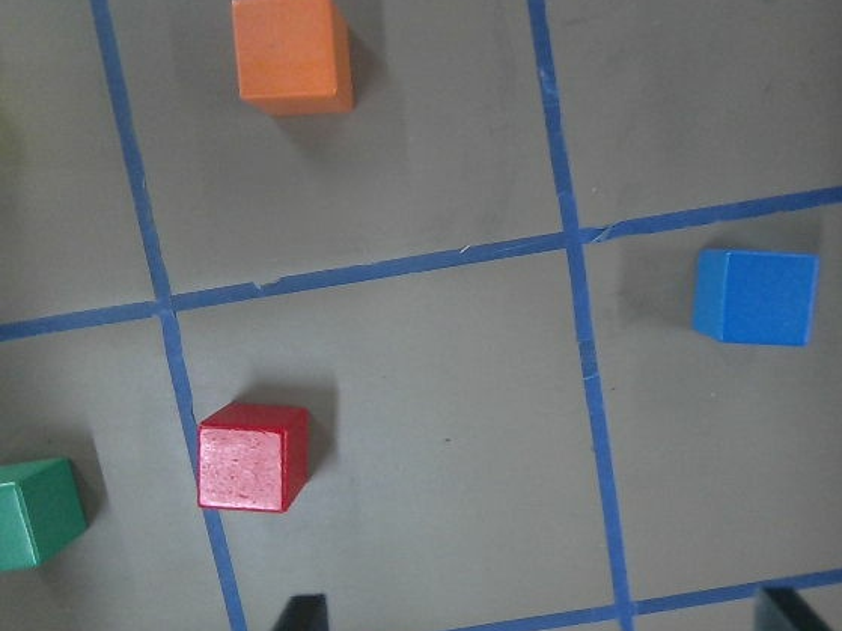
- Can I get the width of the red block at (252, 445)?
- To grasp the red block at (252, 445), the gripper must open about 2.4 inches.
